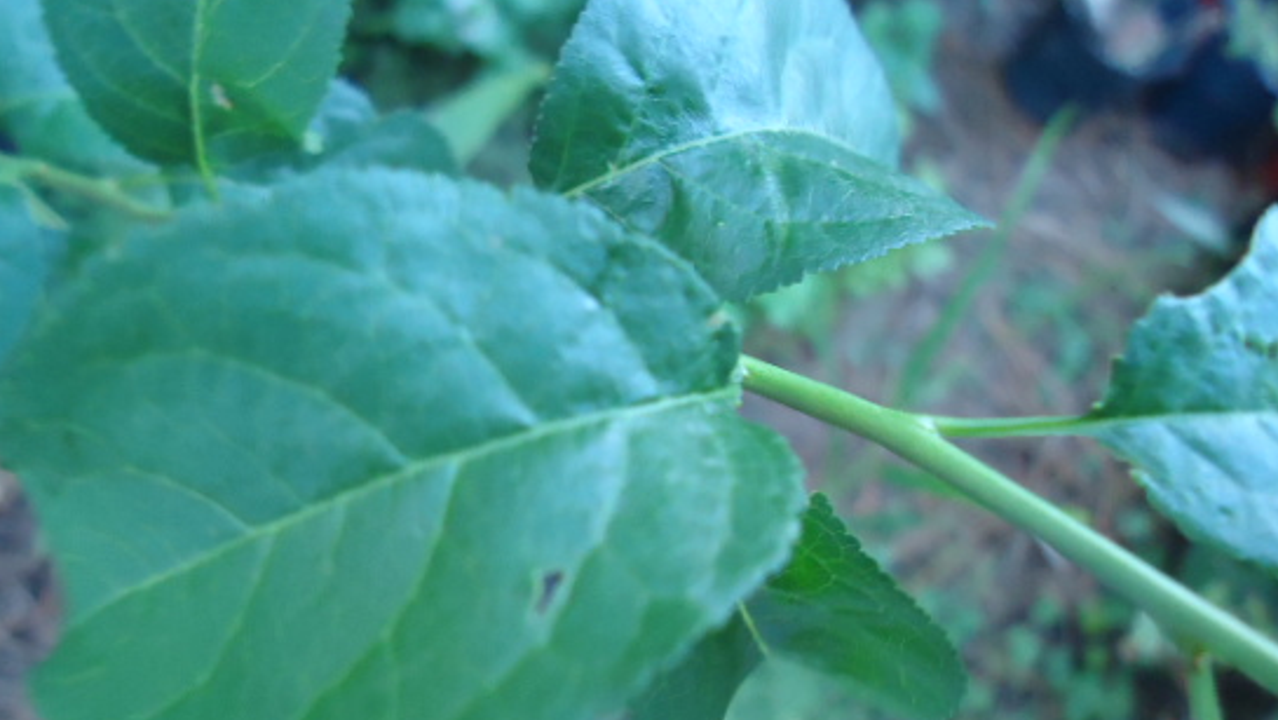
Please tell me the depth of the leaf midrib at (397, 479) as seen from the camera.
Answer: Around 12.7 cm.
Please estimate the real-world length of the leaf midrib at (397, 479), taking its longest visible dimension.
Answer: Around 6.4 cm.
